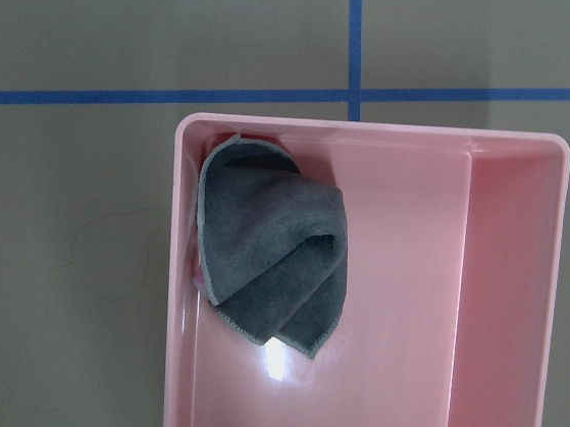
Depth estimate for the dark grey cloth seen at (270, 223), please.
A. 1.341 metres
B. 0.330 metres
C. 0.665 metres
Answer: B.
I need the width of the dark grey cloth seen at (270, 223).
A. 0.012 metres
B. 0.025 metres
C. 0.052 metres
D. 0.107 metres
Answer: D.
How long is the dark grey cloth seen at (270, 223) at its longest point?
A. 0.151 metres
B. 0.095 metres
Answer: A.
Looking at this photo, what's the depth of the pink bin seen at (438, 343)?
A. 1.370 metres
B. 0.405 metres
C. 0.745 metres
Answer: B.
What is the direct line distance between the dark grey cloth seen at (270, 223) and the pink bin seen at (438, 343)?
A. 0.197 metres
B. 0.108 metres
Answer: A.
